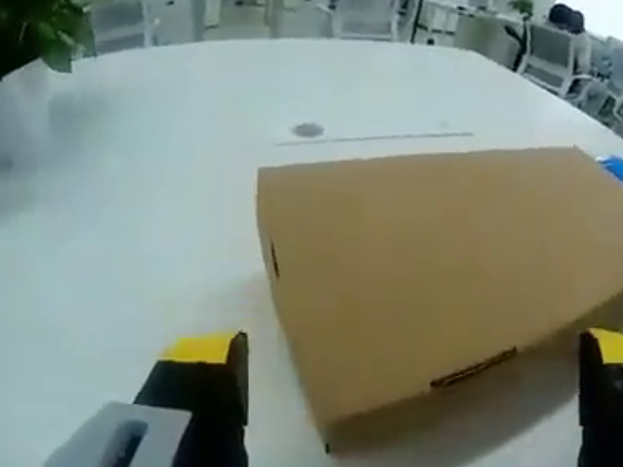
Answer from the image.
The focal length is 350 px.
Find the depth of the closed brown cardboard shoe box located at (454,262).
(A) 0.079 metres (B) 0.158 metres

B

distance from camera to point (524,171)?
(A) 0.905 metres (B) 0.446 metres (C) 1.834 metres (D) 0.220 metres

D

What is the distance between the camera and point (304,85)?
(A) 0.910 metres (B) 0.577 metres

B

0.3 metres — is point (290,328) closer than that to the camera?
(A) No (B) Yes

B

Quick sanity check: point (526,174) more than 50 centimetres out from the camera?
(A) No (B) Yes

A

